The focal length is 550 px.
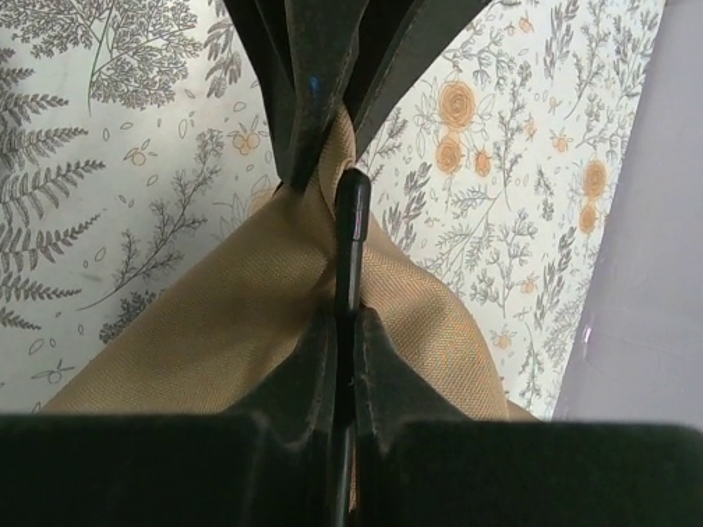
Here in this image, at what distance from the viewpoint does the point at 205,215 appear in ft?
1.12

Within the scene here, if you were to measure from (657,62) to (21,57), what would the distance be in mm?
597

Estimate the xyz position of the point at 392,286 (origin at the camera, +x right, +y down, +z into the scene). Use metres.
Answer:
(0.012, 0.006, 0.154)

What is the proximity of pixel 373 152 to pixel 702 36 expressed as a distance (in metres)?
0.40

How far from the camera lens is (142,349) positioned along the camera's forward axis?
0.16 m

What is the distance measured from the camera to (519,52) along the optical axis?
1.539 feet

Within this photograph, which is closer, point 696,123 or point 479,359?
point 479,359

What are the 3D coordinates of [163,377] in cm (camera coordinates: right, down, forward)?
(-5.3, 3.2, 15.6)

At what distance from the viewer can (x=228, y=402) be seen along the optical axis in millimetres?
158

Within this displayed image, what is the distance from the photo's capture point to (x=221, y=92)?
0.33 meters

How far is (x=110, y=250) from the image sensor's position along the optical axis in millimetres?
313

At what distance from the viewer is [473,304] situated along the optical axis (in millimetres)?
481

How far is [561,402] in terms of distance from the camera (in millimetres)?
574

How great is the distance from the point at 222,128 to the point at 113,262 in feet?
0.34

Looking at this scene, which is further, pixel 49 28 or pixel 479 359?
pixel 49 28

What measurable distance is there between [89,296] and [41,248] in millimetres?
37

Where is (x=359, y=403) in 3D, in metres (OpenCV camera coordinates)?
(0.001, 0.021, 0.084)

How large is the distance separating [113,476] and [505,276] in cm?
49.2

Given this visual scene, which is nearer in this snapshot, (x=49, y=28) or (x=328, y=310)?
(x=328, y=310)

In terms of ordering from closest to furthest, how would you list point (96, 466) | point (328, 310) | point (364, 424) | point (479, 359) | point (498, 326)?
point (96, 466)
point (364, 424)
point (328, 310)
point (479, 359)
point (498, 326)

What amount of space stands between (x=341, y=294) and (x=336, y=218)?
1.9cm

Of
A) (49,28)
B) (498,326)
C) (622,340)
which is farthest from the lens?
(622,340)

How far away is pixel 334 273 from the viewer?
0.15m
